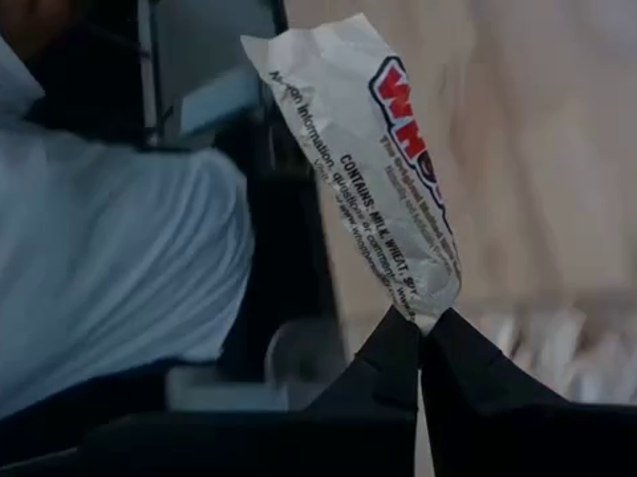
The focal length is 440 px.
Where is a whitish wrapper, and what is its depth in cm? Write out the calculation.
Location: (329, 66)
Opposite edges: (308, 30), (458, 292)
Size in pixels = √((458 − 308)² + (292 − 30)²) = 302 px
Real size ≈ 6.2 cm
Distance from the camera = focal length × real size / size in pixels = 440 × 6.2 / 302 = 9.0 cm
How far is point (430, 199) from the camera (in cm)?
8.9
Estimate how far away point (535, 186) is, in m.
0.305
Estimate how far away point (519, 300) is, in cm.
30.6
